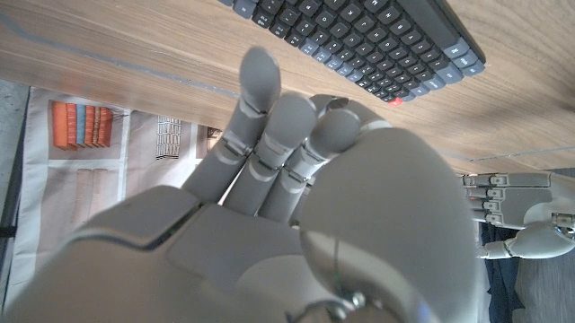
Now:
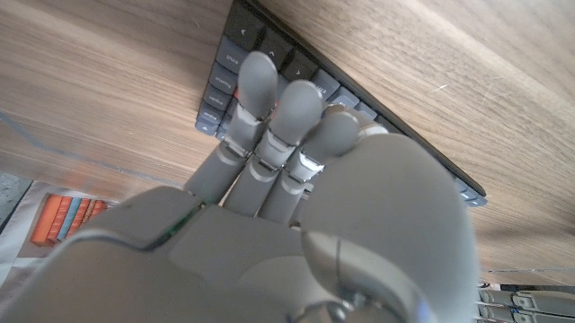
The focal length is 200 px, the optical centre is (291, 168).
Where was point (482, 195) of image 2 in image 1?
[482, 61]
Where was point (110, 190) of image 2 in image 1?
[112, 93]
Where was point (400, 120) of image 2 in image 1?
out of view
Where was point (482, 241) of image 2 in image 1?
[470, 126]
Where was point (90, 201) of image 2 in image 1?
[94, 108]
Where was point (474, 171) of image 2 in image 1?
[480, 32]
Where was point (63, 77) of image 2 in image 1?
out of view
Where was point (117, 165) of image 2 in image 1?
[112, 57]
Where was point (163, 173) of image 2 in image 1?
[161, 64]
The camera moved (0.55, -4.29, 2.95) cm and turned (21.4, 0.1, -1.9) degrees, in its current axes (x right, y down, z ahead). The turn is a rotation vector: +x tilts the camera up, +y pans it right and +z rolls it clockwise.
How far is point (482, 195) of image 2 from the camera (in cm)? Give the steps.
In image 1: (482, 61)
Lens distortion: small, but non-square pixels can throw off triangulation
Estimated depth ≈ 22.4 cm
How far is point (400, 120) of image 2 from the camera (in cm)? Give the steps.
In image 1: out of view, so can't triangulate
Estimated depth ≈ 16.5 cm
